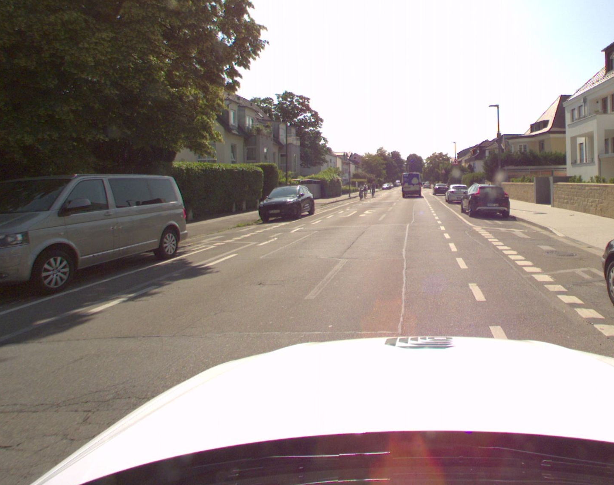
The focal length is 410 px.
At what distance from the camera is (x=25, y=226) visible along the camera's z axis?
7.48 metres

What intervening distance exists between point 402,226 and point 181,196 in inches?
278

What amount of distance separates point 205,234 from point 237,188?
9.60m

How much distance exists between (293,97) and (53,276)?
55057 millimetres

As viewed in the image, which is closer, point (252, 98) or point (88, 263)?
point (88, 263)

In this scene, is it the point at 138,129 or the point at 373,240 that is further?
the point at 138,129

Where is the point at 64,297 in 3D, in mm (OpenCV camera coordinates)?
(-3499, 734, 7635)

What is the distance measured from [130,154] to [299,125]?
133ft

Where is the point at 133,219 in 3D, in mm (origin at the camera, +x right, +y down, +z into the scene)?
(-3325, -538, 9564)

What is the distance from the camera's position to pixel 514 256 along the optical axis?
25.5 ft

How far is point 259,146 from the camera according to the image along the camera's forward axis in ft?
130

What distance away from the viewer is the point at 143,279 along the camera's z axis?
8370mm

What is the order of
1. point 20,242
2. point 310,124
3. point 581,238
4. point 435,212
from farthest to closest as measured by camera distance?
point 310,124, point 435,212, point 581,238, point 20,242

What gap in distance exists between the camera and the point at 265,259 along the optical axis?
9556mm

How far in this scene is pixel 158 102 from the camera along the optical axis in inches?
570

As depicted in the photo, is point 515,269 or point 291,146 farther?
point 291,146

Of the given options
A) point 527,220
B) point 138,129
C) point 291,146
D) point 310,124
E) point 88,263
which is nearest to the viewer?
point 88,263

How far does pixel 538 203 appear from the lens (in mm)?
22387

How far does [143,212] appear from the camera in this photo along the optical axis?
987 cm

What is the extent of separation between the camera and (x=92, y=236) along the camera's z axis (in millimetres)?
8497

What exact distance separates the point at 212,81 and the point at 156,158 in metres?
8.00

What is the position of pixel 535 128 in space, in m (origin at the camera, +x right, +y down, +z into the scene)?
(29.62, -14.35, 47.78)

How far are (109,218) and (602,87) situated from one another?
95.5ft
